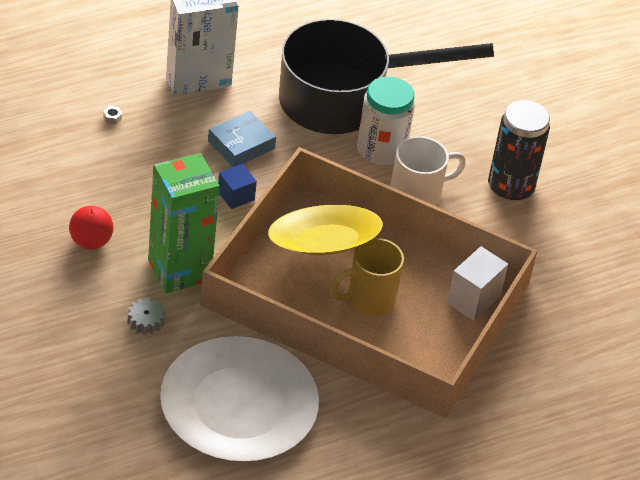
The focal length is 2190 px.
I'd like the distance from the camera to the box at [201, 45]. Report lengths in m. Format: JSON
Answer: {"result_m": 3.44}
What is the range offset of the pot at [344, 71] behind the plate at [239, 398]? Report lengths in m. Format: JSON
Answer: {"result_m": 0.48}
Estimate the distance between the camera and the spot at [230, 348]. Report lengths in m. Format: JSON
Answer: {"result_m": 3.14}
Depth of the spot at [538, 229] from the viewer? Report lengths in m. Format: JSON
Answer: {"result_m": 3.38}
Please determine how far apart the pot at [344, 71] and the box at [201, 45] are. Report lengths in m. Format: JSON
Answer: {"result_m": 0.26}
